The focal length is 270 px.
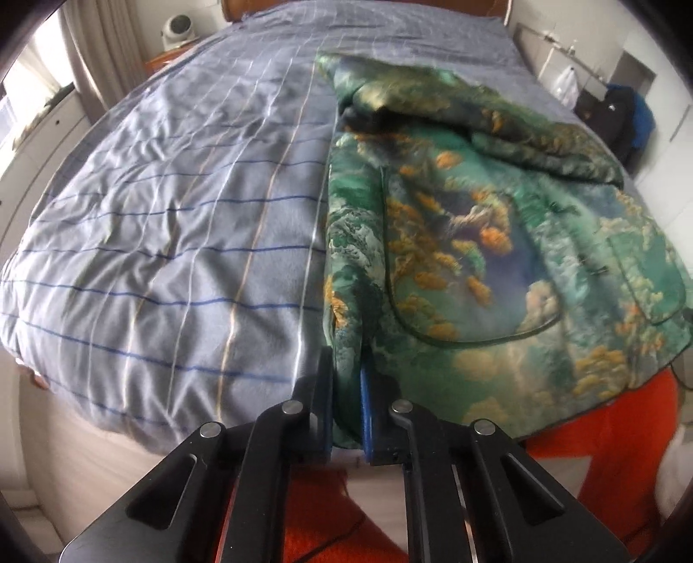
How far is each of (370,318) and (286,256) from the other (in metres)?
0.098

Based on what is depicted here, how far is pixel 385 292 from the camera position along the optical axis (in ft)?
0.484

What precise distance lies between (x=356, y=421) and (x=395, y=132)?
0.272 m

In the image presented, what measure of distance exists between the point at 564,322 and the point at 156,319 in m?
0.301

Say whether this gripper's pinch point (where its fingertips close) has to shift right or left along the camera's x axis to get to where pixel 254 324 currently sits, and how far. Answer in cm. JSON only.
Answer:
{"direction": "left", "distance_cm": 5.8}

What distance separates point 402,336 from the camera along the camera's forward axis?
135 millimetres

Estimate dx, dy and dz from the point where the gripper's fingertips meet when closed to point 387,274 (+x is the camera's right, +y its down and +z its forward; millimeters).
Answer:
(25, -41, 24)

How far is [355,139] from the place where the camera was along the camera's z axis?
0.786 feet

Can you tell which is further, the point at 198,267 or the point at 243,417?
the point at 198,267

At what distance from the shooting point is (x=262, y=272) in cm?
19.2

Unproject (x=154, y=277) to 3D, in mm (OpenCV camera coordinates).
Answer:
(-166, -7, 192)

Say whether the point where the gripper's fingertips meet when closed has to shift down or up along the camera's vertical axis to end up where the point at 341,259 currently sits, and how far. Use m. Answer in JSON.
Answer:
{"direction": "up", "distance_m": 0.049}

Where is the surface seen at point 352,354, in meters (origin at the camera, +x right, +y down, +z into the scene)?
(0.003, 0.030, 0.114)

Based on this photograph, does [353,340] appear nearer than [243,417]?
Yes

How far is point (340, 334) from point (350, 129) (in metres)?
0.233

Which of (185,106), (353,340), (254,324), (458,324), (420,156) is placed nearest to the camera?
(353,340)

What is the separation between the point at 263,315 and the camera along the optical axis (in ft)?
0.560

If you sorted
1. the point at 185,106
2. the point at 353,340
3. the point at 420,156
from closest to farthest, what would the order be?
the point at 353,340, the point at 420,156, the point at 185,106

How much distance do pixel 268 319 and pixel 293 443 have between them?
0.111 meters

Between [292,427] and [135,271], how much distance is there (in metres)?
0.224

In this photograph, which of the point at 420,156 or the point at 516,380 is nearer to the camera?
the point at 516,380

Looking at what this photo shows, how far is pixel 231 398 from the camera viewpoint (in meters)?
0.151

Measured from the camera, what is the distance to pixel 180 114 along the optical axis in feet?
1.018

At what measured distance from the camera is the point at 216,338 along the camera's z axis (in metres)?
0.163

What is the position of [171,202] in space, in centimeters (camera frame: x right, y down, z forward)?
(-17.9, -8.6, 22.6)

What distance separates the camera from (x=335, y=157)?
222 mm

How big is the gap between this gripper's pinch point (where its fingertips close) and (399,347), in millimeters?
28
